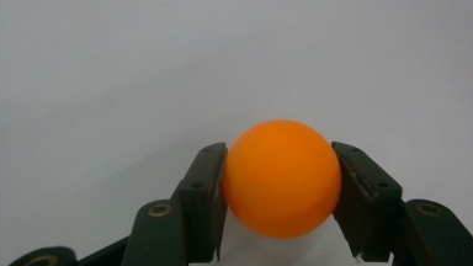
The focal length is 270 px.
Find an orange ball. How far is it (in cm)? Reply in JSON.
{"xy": [282, 176], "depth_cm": 6.9}
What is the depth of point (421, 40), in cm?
21.3
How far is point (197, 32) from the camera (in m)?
0.18
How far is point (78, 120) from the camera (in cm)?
13.6
